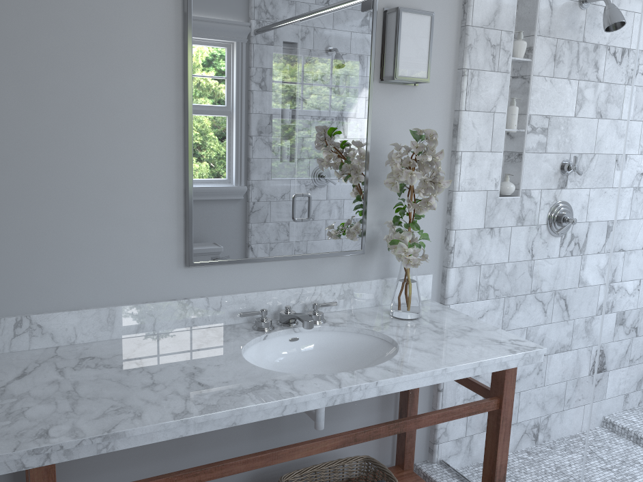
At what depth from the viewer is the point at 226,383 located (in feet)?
5.42

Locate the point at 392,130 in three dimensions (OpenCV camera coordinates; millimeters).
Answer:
(272, -426, 2335)

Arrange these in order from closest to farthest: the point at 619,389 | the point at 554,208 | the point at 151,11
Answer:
the point at 151,11 < the point at 619,389 < the point at 554,208

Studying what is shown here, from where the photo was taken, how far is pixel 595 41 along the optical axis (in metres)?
5.31

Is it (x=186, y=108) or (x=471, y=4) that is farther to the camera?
(x=471, y=4)

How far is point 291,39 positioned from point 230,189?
1.80ft

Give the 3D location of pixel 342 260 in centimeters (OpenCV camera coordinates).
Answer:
(8, 7, 233)

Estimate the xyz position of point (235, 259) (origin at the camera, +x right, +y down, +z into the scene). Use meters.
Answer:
(-0.30, 0.06, 2.09)

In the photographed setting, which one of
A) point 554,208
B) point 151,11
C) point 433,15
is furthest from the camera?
point 554,208

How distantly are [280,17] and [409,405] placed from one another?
5.19 feet

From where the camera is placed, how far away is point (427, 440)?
2.72 m

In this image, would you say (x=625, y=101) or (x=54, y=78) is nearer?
(x=54, y=78)

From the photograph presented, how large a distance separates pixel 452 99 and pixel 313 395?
1403mm

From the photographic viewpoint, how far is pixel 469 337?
209 centimetres

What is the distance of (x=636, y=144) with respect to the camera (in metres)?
4.95

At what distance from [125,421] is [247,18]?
1287 mm

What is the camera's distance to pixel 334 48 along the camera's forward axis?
2.13 metres

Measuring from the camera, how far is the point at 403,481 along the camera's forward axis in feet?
8.08

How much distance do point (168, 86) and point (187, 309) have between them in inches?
28.8

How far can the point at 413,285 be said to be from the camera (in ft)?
7.42

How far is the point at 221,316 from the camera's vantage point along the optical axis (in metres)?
2.11

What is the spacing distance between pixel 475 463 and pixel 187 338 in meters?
3.50

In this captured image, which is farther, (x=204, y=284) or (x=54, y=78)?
(x=204, y=284)
